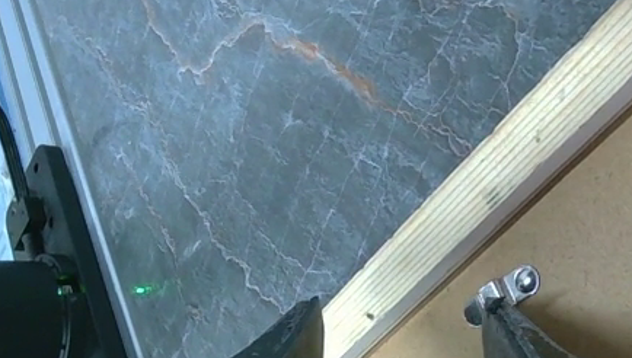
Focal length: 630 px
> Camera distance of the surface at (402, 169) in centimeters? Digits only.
18.9
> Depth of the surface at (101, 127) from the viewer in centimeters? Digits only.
34.8
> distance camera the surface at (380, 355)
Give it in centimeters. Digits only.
17.4
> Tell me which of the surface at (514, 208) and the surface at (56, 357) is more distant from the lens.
surface at (56, 357)
